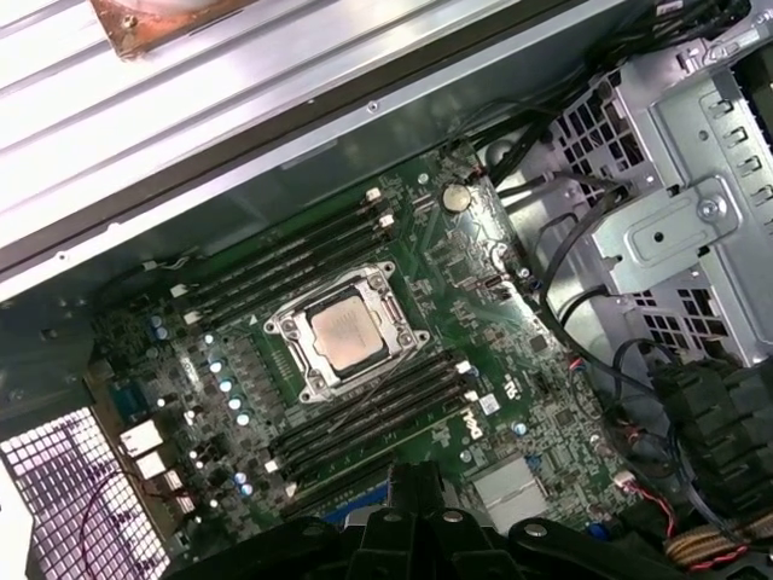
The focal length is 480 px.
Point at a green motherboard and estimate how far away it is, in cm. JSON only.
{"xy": [360, 337], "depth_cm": 34.0}
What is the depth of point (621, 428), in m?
0.35
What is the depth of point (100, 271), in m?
0.26
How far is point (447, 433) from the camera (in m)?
0.35
